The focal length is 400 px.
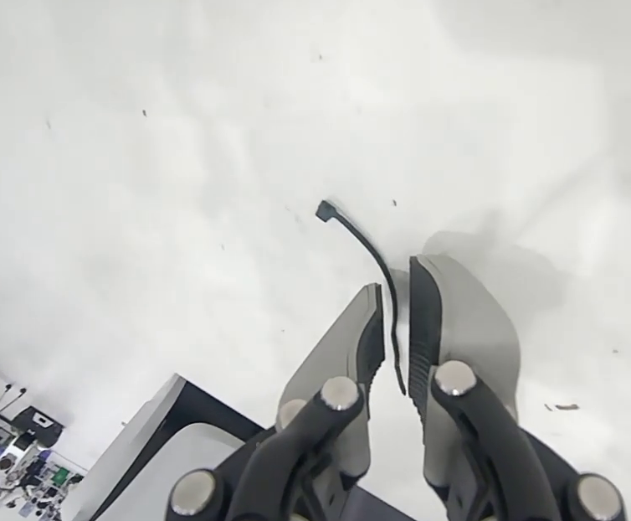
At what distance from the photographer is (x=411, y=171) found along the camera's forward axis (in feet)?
0.315

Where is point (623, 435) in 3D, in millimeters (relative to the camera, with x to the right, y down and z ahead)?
(109, 62, 121)

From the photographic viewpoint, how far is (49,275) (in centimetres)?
25.0

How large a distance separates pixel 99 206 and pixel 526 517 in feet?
0.586

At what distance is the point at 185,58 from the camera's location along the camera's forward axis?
0.351 feet

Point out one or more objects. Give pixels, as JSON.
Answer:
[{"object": "zip tie", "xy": [366, 244]}]

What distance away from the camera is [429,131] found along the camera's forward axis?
8.8 cm

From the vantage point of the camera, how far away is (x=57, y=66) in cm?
13.1

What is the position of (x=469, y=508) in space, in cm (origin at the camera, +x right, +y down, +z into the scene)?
(2.9, 4.6, 6.8)

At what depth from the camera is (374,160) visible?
10.0 cm

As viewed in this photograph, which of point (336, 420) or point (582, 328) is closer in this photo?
point (336, 420)

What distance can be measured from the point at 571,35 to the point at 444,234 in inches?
2.04

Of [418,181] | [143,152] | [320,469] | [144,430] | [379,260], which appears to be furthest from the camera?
[144,430]

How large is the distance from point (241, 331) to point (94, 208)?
0.079 meters

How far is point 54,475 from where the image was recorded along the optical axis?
4.516 meters

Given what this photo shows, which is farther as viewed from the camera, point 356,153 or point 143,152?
point 143,152

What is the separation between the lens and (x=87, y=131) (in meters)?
0.145

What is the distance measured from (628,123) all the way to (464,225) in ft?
0.135
